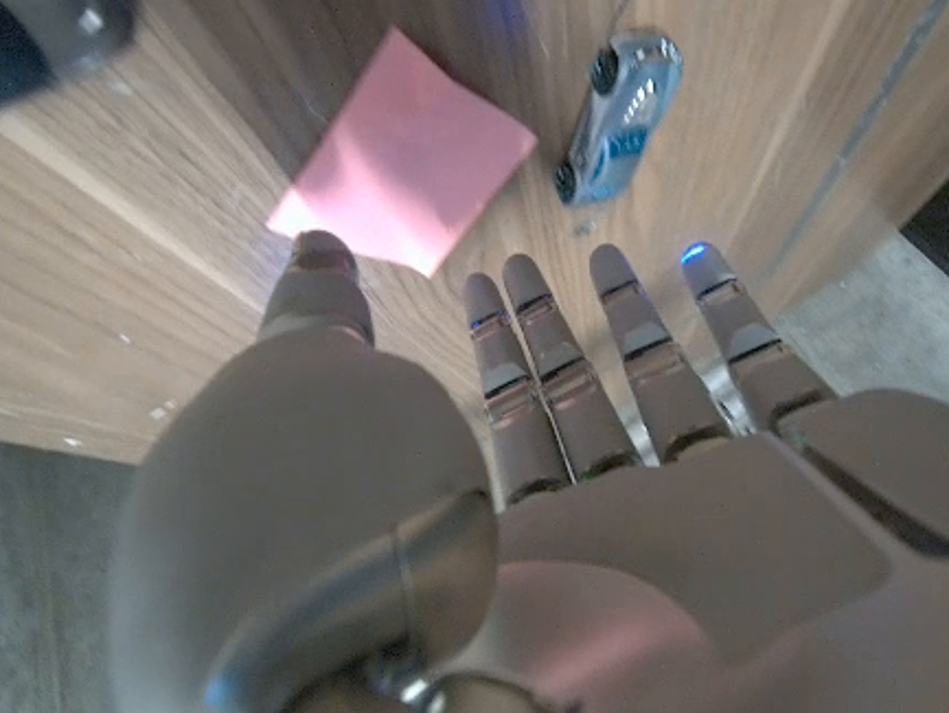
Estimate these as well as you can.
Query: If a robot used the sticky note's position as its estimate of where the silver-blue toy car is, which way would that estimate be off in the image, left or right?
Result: left
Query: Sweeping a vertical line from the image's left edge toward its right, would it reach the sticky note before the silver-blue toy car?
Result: yes
